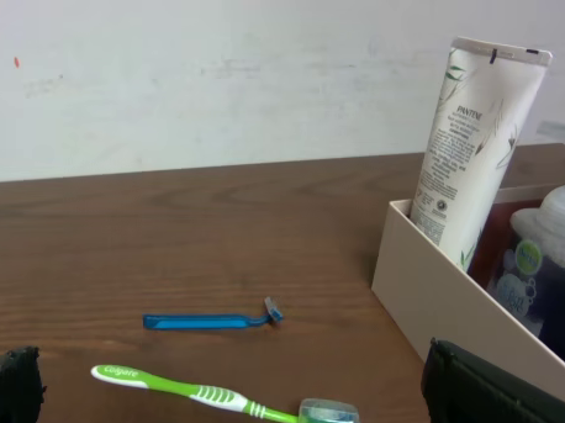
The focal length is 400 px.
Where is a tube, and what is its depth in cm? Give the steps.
Position in the image: (494, 72)
Edge pixels: (428, 235), (504, 45)
Span in pixels = √((504 - 428)² + (235 - 45)²) = 205 px
Physical span ≈ 12.8 cm
Distance from the camera = focal length × physical span / span in pixels = 400 × 12.8 / 205 = 25.0 cm
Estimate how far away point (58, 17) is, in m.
0.490
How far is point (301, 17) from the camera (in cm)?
51.8
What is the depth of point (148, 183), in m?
0.574
